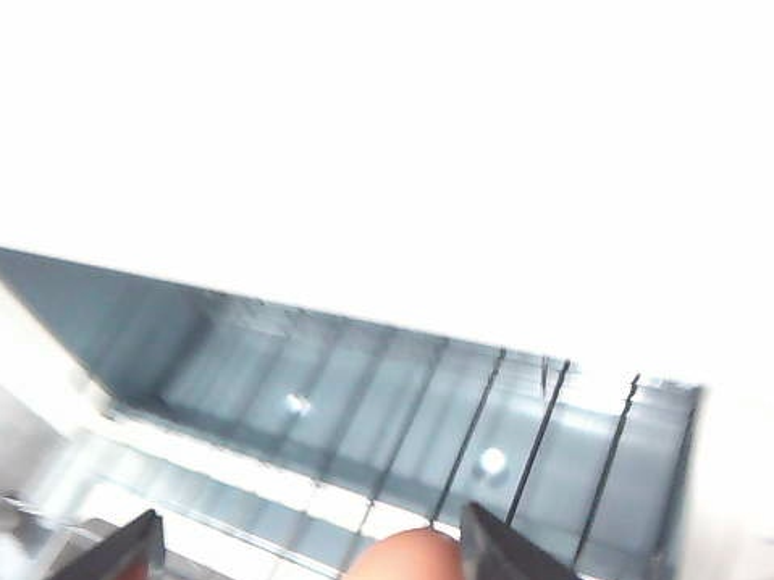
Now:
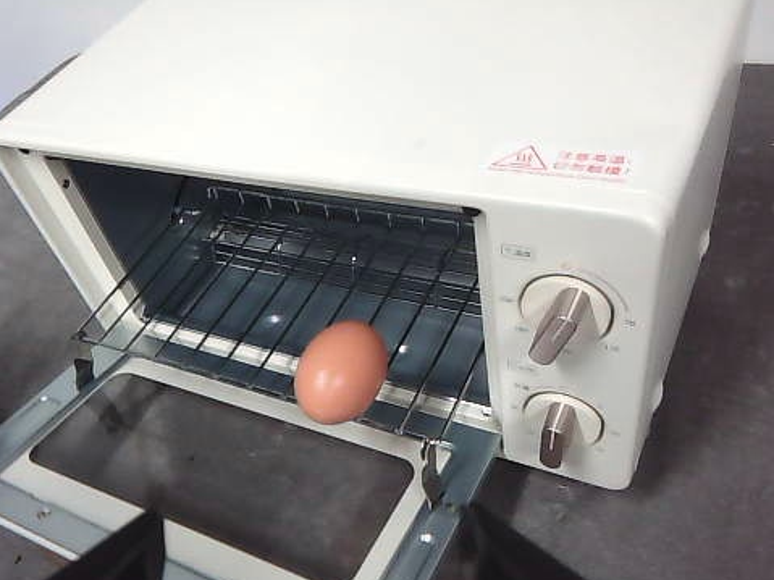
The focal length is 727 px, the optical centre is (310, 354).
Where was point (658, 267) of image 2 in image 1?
out of view
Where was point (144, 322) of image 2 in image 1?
[102, 425]
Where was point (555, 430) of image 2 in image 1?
out of view
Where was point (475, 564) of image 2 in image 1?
on the gripper
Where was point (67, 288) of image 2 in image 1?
hidden
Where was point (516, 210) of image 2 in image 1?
out of view
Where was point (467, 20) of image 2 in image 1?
out of view
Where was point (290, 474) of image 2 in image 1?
out of view
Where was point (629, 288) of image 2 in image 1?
out of view
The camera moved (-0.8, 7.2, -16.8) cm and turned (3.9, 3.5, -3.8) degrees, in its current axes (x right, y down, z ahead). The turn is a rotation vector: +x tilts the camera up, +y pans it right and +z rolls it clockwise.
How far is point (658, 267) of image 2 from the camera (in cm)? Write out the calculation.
In image 1: out of view, so can't triangulate
Depth by eye ≈ 26.0 cm
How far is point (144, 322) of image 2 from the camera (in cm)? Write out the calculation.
In image 1: (102, 425)
Lens distortion: small
Corrected for the turn = (102, 425) rotated by (-3.9, -3.5, 3.8) degrees = (45, 461)
Disparity in y = 461 - 322 = 139 px
Pixels from centre = 461 - 354 = 107 px
Depth = (focal length × move down - pixels from centre × move ahead) / disparity = (727 × 7.2 - 107 × (-16.8)) / 139 = (5234.4 - (-1797.6)) / 139 = 7032 / 139 = 50.6 cm
